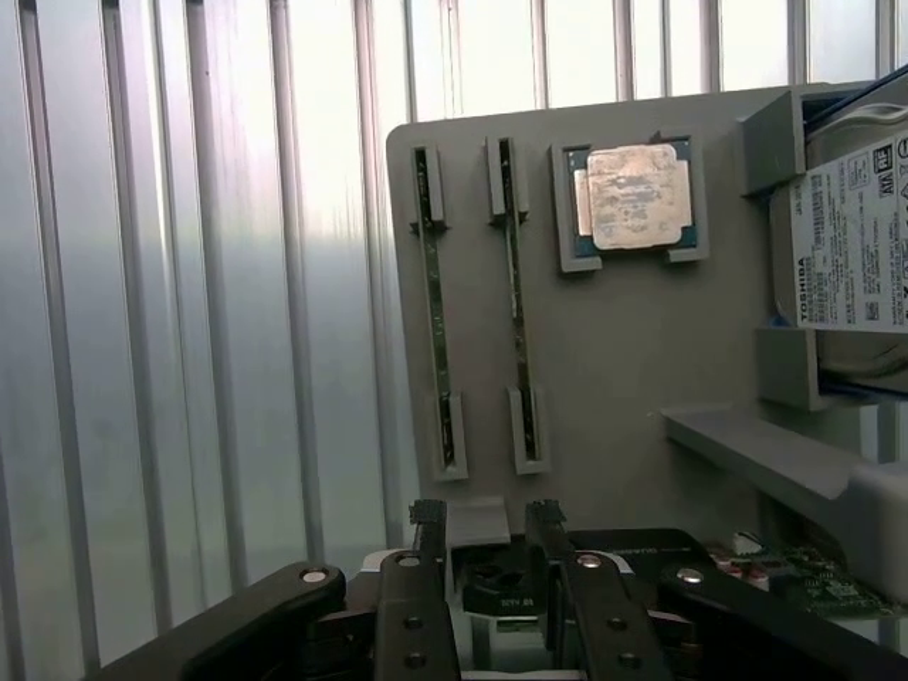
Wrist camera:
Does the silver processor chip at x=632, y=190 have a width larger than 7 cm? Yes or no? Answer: no
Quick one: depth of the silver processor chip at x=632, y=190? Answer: 24 cm
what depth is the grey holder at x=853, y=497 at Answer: 13 cm
